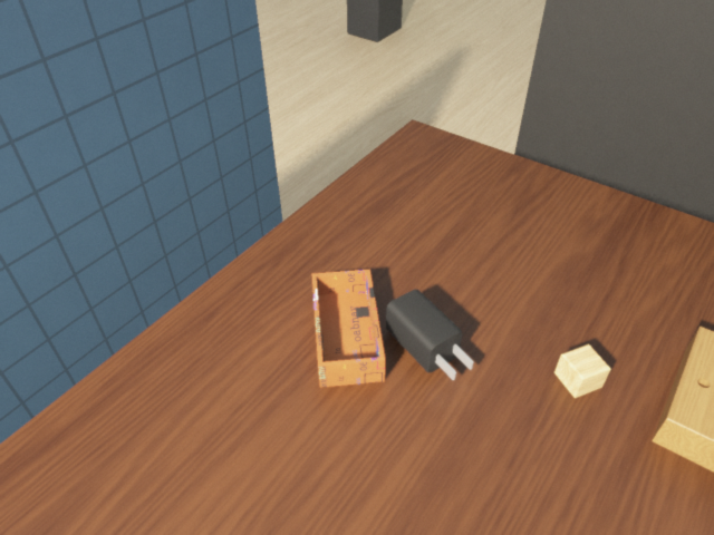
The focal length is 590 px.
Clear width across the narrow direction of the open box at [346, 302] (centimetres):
3.2 cm
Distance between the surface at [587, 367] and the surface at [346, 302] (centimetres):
14.8 cm
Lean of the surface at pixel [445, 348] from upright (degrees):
1°
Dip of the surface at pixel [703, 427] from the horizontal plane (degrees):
1°
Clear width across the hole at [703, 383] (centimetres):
0.6 cm
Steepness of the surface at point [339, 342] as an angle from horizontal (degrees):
0°
